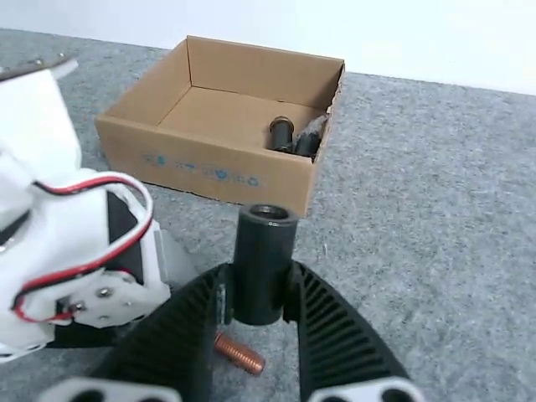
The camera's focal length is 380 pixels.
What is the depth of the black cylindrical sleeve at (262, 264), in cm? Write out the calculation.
Real size: about 1.9 cm
Opposite edges: (233, 260), (289, 269)
Size in pixels = sqrt((289 - 233)^2 + (269 - 260)^2) = 57 px
Depth = focal length * real size / size in pixels = 380 * 1.9 / 57 = 12.7 cm
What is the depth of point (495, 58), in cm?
39.0
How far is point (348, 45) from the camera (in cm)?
41.3
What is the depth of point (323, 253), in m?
0.243
